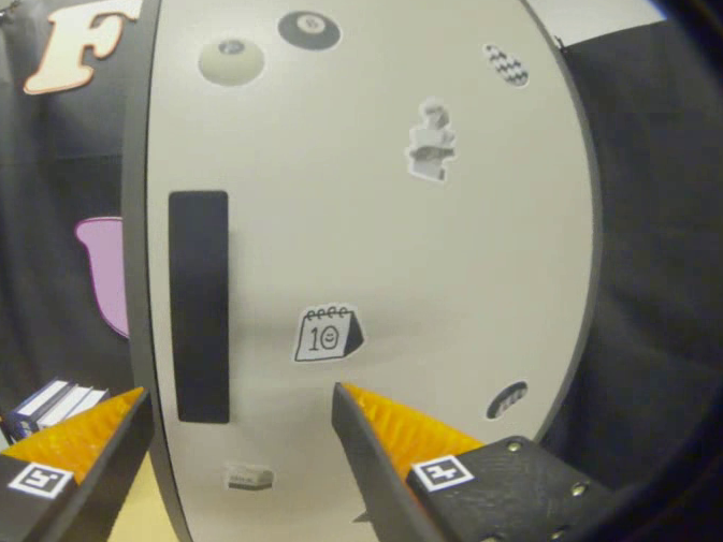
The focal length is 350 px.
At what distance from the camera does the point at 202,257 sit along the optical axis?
0.157 meters

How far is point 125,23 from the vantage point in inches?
20.49

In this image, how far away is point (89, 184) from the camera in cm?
56.4

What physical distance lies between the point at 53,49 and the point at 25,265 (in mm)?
671

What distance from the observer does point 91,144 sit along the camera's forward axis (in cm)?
55.3

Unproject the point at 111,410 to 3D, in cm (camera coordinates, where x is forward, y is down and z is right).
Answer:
(10.0, 6.5, -9.0)

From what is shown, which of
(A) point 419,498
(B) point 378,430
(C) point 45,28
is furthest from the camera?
(C) point 45,28

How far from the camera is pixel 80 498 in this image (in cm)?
4.8

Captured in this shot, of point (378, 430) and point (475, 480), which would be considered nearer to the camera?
point (475, 480)

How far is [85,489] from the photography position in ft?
0.173

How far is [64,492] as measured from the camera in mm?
46

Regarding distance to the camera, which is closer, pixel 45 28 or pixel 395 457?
pixel 395 457

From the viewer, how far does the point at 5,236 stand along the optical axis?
49.1 cm

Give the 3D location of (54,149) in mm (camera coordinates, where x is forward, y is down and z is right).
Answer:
(518, -321, -662)

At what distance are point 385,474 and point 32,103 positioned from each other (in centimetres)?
101.1

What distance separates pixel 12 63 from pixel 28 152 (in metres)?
0.367

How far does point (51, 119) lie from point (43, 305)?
1.706ft
